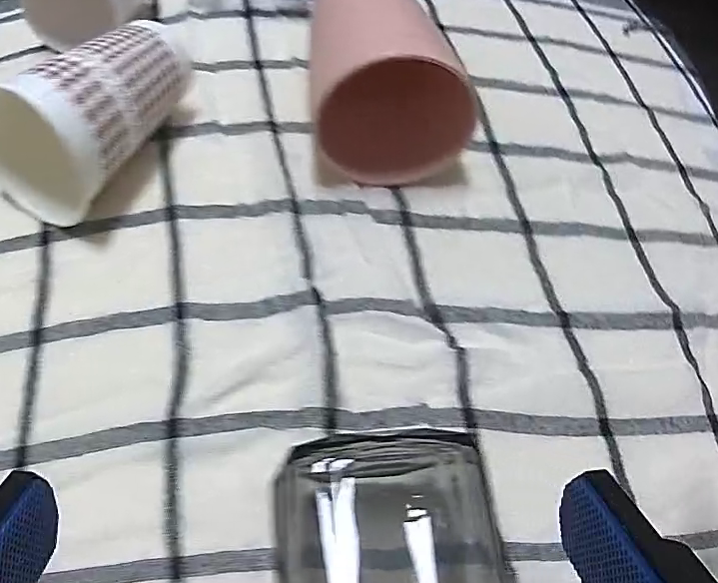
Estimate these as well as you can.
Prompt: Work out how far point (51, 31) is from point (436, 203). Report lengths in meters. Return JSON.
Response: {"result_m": 0.249}

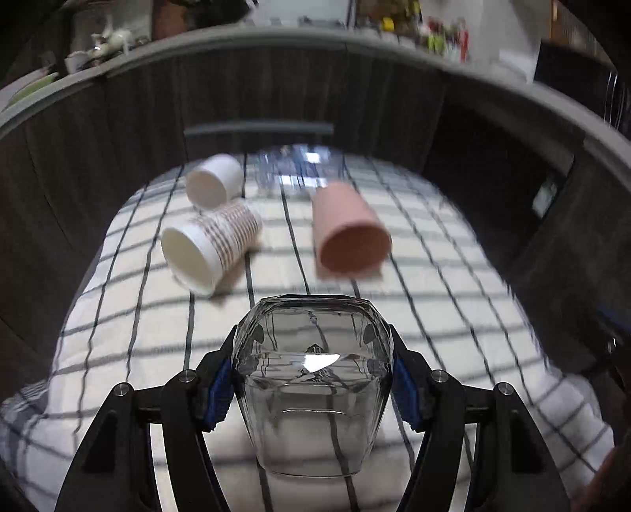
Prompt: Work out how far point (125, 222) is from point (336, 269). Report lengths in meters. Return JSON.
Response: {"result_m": 0.322}

